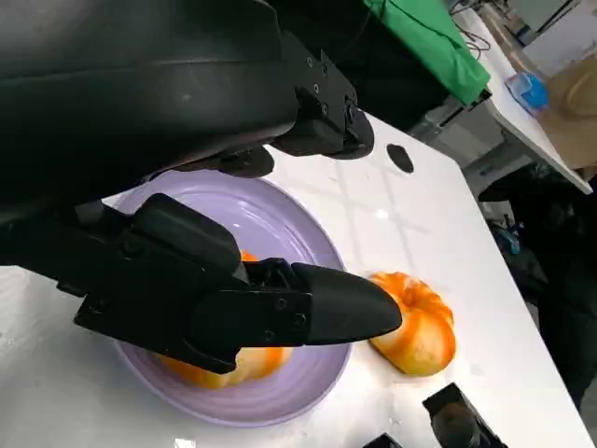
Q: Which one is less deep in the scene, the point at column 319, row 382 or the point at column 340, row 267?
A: The point at column 319, row 382.
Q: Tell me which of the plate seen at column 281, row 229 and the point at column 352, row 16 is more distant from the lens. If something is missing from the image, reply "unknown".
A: The point at column 352, row 16.
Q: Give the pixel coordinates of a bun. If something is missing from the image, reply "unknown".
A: column 415, row 318
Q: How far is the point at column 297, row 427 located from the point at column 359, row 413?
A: About 6.0 cm.
